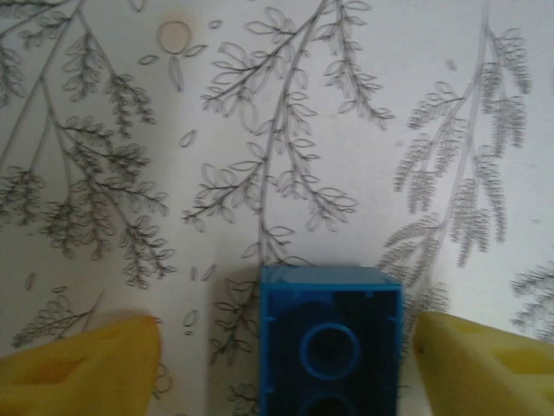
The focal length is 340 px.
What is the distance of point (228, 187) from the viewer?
94 millimetres

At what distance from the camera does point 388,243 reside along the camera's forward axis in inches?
3.81

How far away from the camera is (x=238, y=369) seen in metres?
0.096

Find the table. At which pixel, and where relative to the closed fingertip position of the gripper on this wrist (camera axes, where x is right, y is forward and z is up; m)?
[389, 130], offset (0.030, 0.002, 0.057)

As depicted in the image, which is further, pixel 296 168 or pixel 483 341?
pixel 296 168

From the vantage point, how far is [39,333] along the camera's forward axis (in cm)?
9.3

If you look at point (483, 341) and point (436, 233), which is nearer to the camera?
point (483, 341)

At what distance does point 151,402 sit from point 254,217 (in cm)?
6.0

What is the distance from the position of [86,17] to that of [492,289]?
5.44 inches

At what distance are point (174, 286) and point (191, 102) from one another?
51 millimetres

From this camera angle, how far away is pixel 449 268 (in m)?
0.098

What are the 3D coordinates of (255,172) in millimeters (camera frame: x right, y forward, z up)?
(-7, 94, 10)

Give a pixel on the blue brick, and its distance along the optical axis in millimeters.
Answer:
(329,341), 81 millimeters

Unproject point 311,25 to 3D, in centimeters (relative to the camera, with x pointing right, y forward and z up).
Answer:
(0.9, 9.4, 5.1)

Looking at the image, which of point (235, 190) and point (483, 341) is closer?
point (483, 341)

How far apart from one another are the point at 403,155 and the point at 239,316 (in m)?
0.066

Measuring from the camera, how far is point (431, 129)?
0.316 feet

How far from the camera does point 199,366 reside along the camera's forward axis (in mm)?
95

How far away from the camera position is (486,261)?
3.89 inches
